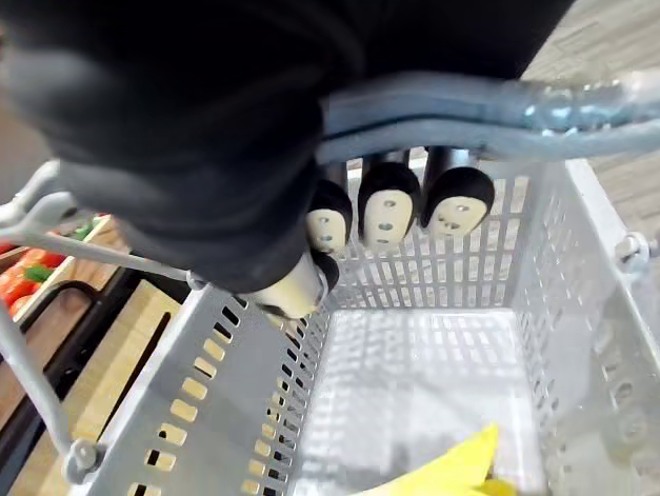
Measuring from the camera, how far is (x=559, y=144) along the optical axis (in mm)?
66

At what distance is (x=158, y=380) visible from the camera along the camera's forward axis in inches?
7.06

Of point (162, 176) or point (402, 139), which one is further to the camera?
point (402, 139)

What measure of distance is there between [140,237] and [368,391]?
0.319 m

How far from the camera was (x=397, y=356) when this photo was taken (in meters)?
0.343

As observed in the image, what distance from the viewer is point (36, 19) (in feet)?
0.110

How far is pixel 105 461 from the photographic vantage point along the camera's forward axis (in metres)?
0.144

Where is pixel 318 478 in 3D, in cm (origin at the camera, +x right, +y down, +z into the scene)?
(-1.1, 21.6, 29.0)

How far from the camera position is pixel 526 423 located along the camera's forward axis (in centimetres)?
26.3

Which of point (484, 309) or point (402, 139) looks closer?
point (402, 139)

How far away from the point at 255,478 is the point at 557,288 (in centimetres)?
26.0

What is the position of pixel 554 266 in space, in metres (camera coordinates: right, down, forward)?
(0.135, 0.012, 0.195)

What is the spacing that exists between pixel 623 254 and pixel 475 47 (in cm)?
11.4

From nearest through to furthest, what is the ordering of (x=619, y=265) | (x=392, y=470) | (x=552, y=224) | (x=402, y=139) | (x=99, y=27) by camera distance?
(x=99, y=27) < (x=402, y=139) < (x=619, y=265) < (x=552, y=224) < (x=392, y=470)

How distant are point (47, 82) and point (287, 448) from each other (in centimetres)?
33.3

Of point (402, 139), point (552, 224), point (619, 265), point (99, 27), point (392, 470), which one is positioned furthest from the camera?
point (392, 470)

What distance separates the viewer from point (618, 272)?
12.3 cm

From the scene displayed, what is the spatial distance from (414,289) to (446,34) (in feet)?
1.018

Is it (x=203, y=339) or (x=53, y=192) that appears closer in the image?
(x=53, y=192)

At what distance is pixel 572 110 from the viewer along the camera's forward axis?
0.205 ft

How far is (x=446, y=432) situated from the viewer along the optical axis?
0.933ft

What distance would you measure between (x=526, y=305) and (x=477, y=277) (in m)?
0.048

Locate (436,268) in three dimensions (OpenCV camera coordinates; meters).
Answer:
(0.104, 0.020, 0.315)
